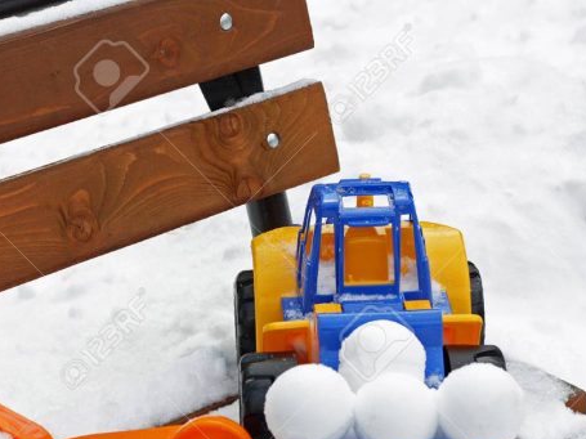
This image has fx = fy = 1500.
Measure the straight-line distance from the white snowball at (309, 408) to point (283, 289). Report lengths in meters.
0.296

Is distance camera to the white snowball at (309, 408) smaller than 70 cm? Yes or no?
No.

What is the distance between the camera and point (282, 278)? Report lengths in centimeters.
140.3

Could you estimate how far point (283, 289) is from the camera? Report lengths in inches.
55.1

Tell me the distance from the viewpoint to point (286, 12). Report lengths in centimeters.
152.0

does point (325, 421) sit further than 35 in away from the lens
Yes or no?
Yes.

